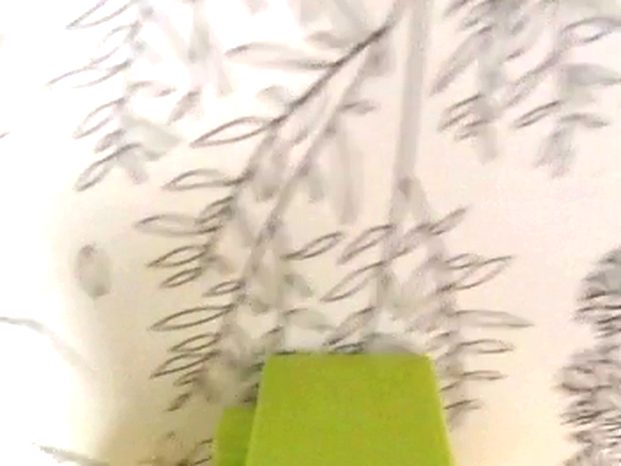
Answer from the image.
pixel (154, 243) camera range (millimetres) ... 73
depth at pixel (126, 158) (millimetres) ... 70
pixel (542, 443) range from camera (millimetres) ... 87
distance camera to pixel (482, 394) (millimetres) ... 83
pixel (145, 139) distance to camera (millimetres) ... 69
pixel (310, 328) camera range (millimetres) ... 78
